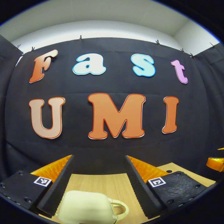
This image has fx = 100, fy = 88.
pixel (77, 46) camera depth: 607 mm
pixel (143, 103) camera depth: 633 mm
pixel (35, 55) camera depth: 567 mm
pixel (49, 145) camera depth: 568 mm
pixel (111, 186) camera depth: 524 mm
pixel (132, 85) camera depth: 627 mm
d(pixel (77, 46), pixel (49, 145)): 911 mm
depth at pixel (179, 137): 665 mm
